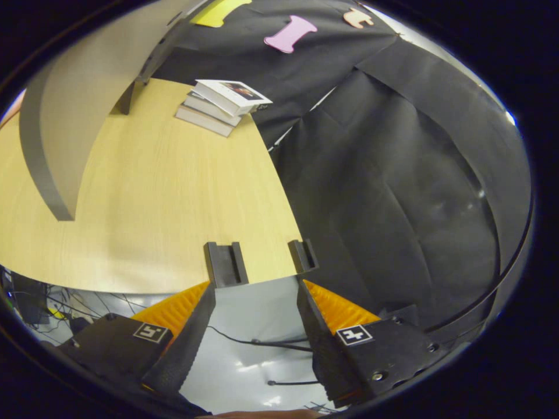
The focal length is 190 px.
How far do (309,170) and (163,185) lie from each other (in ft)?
3.232

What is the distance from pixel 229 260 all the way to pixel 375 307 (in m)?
1.128

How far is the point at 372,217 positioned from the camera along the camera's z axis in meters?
0.938

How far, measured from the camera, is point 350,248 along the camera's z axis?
1.049 meters

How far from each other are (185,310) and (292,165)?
122.2 cm

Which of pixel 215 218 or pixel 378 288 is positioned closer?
pixel 215 218

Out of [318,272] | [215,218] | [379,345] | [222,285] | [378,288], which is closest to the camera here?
[379,345]

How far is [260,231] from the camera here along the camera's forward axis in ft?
1.142

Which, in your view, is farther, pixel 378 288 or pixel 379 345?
pixel 378 288

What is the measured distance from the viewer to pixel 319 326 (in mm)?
80

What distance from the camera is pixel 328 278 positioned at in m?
1.175

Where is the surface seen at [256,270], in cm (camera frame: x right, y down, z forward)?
(-3.6, 11.2, 29.9)

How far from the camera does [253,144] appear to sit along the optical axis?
510 mm

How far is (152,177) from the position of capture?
27.0 cm

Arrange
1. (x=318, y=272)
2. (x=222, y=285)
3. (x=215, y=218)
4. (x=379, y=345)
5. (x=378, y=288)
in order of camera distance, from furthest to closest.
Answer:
(x=318, y=272), (x=378, y=288), (x=215, y=218), (x=222, y=285), (x=379, y=345)

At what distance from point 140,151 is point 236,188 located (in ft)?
0.703

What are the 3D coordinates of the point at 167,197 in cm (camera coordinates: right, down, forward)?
(-17.7, -2.6, 27.0)

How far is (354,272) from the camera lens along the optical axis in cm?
104.0

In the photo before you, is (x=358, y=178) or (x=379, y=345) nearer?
(x=379, y=345)

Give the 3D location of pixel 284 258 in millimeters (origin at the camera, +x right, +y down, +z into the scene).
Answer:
(11, 102, 348)

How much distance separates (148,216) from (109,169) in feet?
0.427

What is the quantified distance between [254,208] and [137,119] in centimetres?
37.3

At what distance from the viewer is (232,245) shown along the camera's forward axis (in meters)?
0.277
